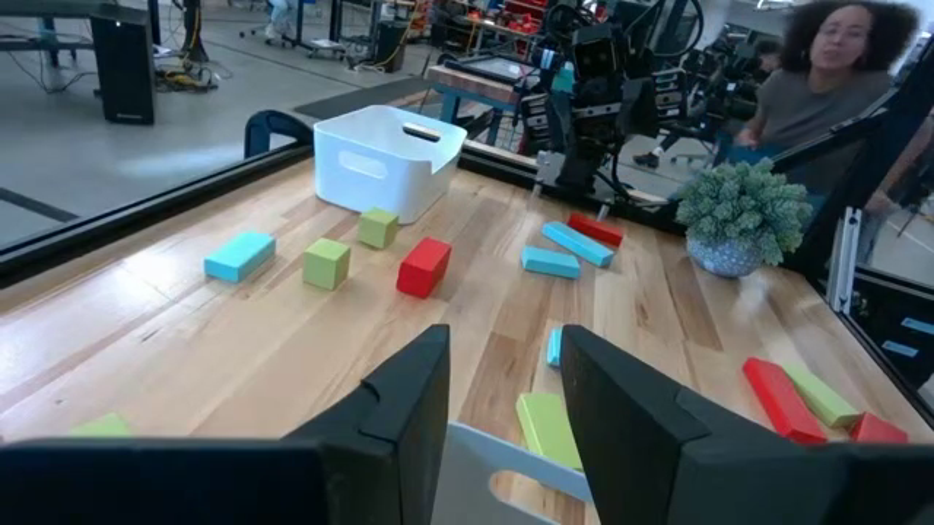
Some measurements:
Input: Suppose a calibration error shifted a marker from the red block at (793,420) to the yellow-green cube at (326,254). In which direction is the shift, right or left?
(A) right (B) left
Output: B
Input: If you sort the red block at (793,420) and the small teal block at (231,263) by negative x ascending, which is at index 0, the red block at (793,420) or the small teal block at (231,263)?
(A) the small teal block (B) the red block
Output: B
